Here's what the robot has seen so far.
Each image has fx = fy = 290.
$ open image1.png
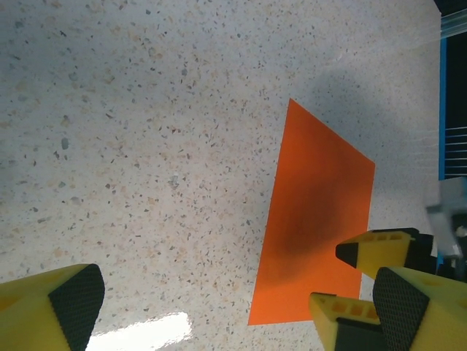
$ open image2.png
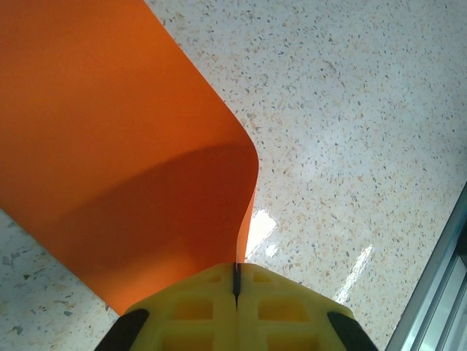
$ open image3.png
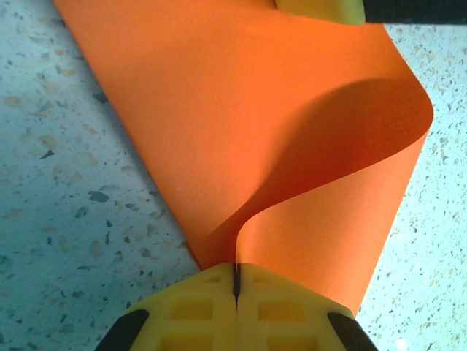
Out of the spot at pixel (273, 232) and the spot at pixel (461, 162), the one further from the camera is the spot at pixel (461, 162).
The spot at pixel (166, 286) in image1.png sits 175 mm from the camera.
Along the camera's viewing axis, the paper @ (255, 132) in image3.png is 89 mm out.
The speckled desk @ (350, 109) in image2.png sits 222 mm from the camera.
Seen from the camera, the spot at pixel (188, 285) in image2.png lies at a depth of 74 mm.
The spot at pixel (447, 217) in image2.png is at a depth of 277 mm.
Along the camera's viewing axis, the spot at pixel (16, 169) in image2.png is 113 mm out.
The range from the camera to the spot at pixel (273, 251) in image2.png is 174 mm.
